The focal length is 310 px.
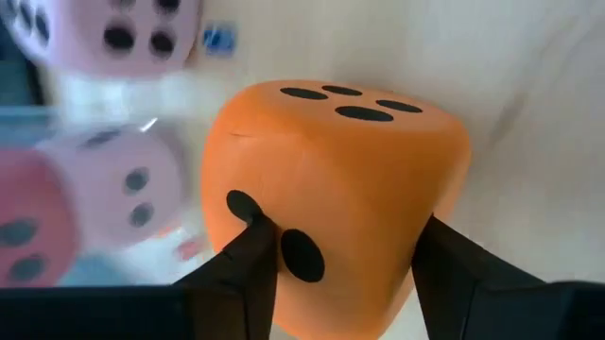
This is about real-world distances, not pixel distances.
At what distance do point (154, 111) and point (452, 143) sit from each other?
0.239 meters

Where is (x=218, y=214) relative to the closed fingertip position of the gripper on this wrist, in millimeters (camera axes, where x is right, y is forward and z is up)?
(-42, 2, 4)

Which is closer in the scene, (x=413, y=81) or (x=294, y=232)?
(x=294, y=232)

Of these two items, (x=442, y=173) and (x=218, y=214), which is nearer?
(x=442, y=173)

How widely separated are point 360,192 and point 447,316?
3.9 centimetres

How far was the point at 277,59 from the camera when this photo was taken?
18.1cm

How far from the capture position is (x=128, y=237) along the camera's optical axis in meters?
0.176

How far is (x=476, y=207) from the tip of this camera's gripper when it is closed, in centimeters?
8.1

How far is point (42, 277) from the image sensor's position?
13.3cm

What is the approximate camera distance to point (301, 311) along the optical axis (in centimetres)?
10.0

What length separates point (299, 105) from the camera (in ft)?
0.318

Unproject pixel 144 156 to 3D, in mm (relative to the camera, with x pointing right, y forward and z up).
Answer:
(-102, 192, 10)

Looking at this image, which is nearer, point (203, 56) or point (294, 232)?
point (294, 232)

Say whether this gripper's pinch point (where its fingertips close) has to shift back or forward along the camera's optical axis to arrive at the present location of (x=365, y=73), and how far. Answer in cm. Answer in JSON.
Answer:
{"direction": "forward", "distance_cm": 4.7}

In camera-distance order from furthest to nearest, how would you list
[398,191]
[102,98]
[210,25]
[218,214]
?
1. [102,98]
2. [210,25]
3. [218,214]
4. [398,191]

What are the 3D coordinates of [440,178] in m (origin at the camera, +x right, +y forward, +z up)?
(0.038, 0.087, -0.002)

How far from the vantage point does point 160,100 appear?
24.7cm

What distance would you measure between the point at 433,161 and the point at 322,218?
35 mm

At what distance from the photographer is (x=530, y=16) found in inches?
4.62

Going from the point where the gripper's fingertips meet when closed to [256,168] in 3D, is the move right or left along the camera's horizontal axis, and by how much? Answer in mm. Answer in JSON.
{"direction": "left", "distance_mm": 25}

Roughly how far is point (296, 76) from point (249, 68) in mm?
36

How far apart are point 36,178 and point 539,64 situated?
0.219 m

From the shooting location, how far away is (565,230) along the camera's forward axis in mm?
130

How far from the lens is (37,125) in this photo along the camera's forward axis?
1.187 feet

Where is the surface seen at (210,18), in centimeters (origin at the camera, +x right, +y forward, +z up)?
(-6.2, 19.8, 10.1)

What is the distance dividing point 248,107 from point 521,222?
0.131 m

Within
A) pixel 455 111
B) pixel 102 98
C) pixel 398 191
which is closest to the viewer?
pixel 398 191
